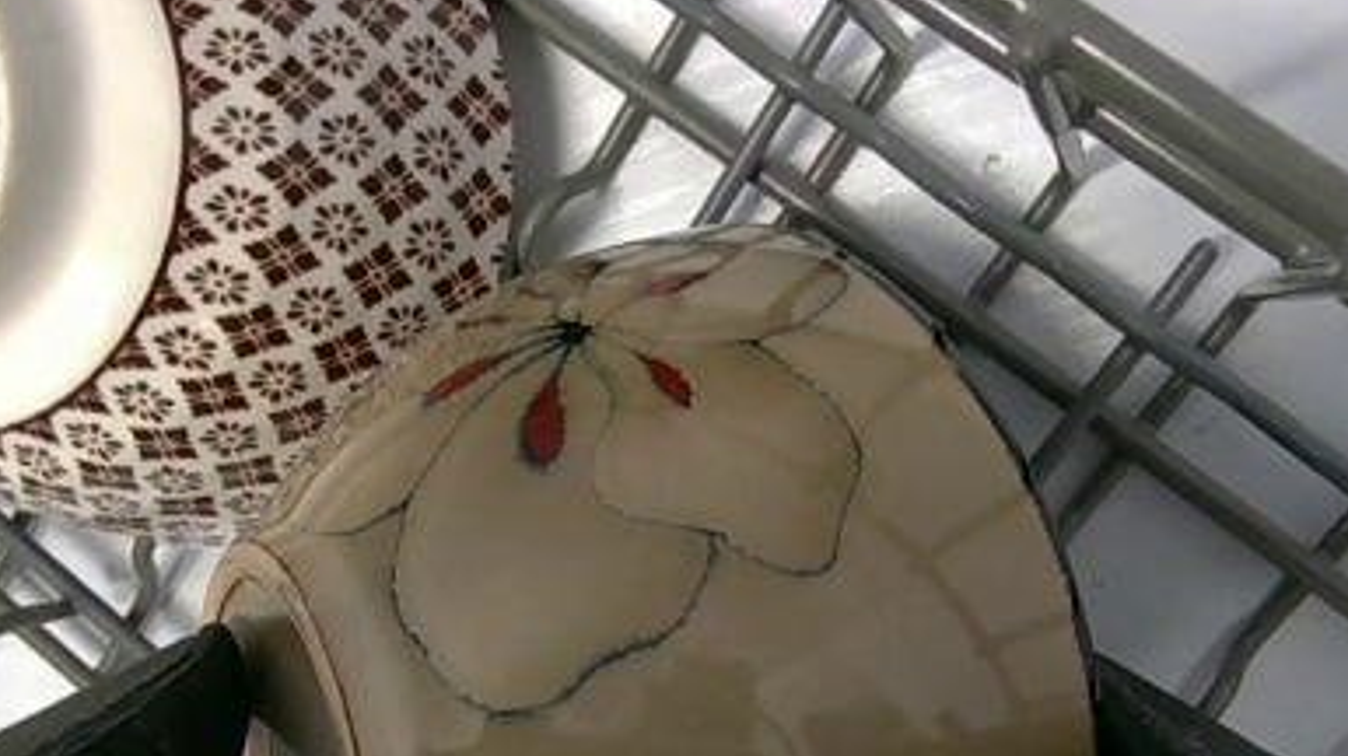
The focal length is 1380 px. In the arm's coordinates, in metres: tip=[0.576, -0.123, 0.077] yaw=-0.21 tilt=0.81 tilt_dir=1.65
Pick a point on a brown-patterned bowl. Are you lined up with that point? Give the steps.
Brown-patterned bowl: pixel (78, 152)
Spot straight below the gripper: (648, 675)
Gap right in the image: about -0.072 m
Gap up in the image: about 0.058 m
Image right, in the arm's axes = (cos(yaw), sin(yaw)) = (cos(-0.21), sin(-0.21)) = (0.978, -0.208)
Image up, in the arm's axes = (-sin(yaw), cos(yaw)) = (0.208, 0.978)
Move = gap right * image right + gap up * image up = -0.072 * (0.978, -0.208) + 0.058 * (0.208, 0.978) = (-0.058, 0.072) m
Goal = tip + move = (0.576, -0.123) + (-0.058, 0.072) = (0.518, -0.051) m
Length of the move = sqrt((-0.058)^2 + 0.072^2) = 0.092 m
Lined up (within 0.02 m)? 0.092 >= 0.02, so no
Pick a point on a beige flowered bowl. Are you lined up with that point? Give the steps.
Beige flowered bowl: pixel (674, 715)
Spot straight below the gripper: (648, 675)
Gap right in the image: about 0.015 m
Gap up in the image: about 0.006 m, ignoring height (the point only appears below the landing spot because of the viewpoint)
Image right, in the arm's axes = (cos(yaw), sin(yaw)) = (cos(-0.21), sin(-0.21)) = (0.978, -0.208)
Image up, in the arm's axes = (-sin(yaw), cos(yaw)) = (0.208, 0.978)
Move = gap right * image right + gap up * image up = 0.015 * (0.978, -0.208) + 0.006 * (0.208, 0.978) = (0.016, 0.003) m
Goal = tip + move = (0.576, -0.123) + (0.016, 0.003) = (0.592, -0.120) m
Length of the move = sqrt(0.016^2 + 0.003^2) = 0.016 m
Lined up (within 0.02 m)? 0.016 < 0.02, so yes
